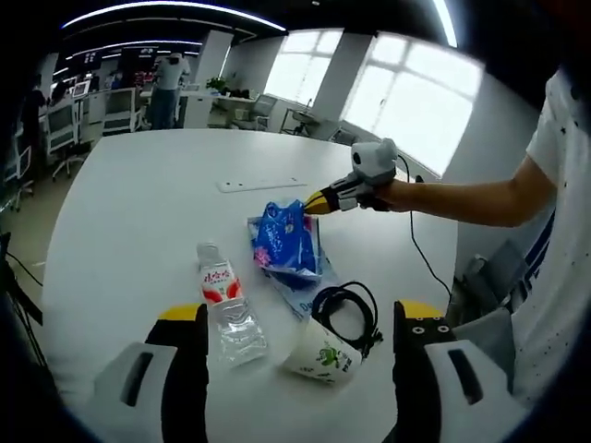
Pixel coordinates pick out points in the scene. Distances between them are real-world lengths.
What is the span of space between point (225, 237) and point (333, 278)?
20.7cm

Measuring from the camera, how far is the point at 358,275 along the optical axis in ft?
1.202

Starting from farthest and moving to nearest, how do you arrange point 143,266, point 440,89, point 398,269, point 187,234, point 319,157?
point 440,89, point 319,157, point 398,269, point 187,234, point 143,266

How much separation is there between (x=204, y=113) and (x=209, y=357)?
322.9 centimetres

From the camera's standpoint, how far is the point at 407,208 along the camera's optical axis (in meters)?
0.327

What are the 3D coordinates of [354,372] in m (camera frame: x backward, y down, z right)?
(-0.163, 0.173, 0.060)

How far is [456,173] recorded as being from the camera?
1691 mm

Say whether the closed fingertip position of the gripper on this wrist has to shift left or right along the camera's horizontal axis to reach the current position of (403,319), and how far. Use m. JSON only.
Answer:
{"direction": "right", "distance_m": 0.055}

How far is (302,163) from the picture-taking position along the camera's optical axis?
0.790 m

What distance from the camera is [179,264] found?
252 millimetres

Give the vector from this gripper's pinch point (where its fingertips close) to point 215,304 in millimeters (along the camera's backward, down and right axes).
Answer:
(-57, 41, -89)

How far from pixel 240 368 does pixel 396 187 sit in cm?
37.0

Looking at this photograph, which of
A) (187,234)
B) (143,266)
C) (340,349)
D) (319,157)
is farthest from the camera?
(319,157)

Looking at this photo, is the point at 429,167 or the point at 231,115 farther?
the point at 231,115

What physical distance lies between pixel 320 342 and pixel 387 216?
583 millimetres

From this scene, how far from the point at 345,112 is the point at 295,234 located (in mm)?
3004

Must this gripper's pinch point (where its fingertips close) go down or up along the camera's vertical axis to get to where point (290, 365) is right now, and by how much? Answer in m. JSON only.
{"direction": "down", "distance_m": 0.101}

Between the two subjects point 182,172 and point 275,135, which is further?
point 275,135

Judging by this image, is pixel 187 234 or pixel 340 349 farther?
pixel 187 234

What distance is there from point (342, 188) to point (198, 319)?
328mm

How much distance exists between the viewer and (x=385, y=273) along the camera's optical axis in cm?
39.7

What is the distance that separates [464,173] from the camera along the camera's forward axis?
5.278 ft

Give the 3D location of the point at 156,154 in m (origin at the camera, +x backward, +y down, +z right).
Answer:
(-0.481, -0.211, -0.470)

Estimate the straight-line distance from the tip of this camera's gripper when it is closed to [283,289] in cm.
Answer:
16.6

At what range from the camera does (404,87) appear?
1.911m

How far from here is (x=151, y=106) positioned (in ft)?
5.459

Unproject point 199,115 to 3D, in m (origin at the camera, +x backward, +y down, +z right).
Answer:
(-2.405, -1.600, -1.572)
